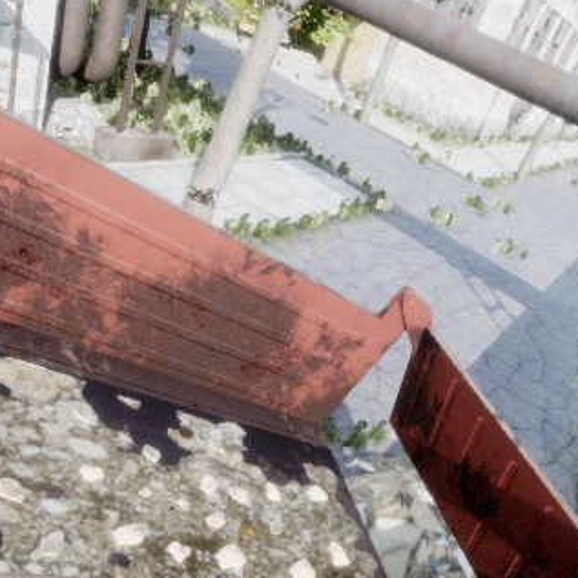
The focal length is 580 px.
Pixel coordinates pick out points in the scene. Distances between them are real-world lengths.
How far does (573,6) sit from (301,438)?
38972 mm

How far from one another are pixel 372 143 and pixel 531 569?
2178 cm

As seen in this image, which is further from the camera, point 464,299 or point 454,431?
point 464,299

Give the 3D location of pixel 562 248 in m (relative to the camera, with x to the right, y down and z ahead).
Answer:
(10.25, -1.49, 20.65)

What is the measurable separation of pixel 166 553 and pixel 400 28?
27.4 ft

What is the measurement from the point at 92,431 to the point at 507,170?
1177 inches

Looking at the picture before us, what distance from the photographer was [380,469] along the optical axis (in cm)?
777

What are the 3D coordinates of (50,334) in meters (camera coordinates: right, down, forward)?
(-1.74, 0.35, 4.64)

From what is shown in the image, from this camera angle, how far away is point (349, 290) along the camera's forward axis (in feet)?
39.9

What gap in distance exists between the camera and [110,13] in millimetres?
14222

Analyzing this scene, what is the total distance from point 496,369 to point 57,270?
9210mm

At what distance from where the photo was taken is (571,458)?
371 inches

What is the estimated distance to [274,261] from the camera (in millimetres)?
4810

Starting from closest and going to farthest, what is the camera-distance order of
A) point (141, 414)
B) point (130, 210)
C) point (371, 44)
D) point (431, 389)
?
1. point (130, 210)
2. point (141, 414)
3. point (431, 389)
4. point (371, 44)

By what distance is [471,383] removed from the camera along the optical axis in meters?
4.98

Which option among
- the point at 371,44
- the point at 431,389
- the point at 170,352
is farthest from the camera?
the point at 371,44

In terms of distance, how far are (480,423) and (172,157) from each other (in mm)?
12211

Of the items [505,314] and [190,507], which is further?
[505,314]

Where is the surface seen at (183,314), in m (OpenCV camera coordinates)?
(-0.82, 0.22, 4.86)

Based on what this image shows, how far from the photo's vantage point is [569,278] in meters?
18.0

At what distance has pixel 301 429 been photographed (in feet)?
19.0

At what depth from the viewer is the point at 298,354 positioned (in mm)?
5461

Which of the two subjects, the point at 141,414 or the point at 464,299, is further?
the point at 464,299
